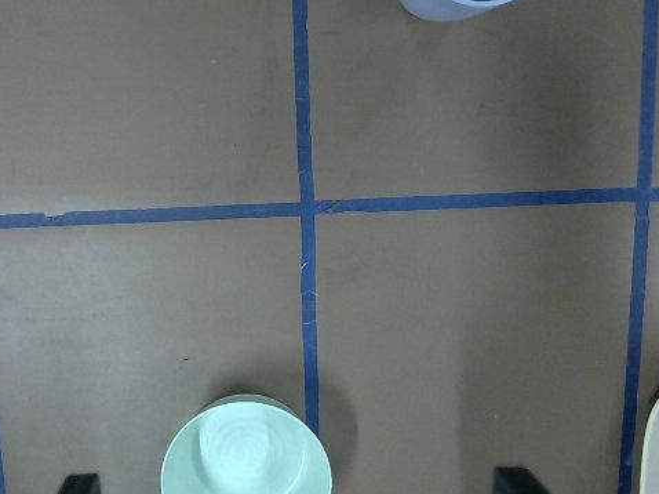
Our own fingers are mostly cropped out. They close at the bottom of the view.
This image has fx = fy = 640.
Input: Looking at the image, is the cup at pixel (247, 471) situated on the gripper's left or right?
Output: Left.
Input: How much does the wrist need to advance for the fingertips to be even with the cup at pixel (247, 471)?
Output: 0.316 metres.
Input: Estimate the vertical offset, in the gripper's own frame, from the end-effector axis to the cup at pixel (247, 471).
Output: Down: 0.140 metres.
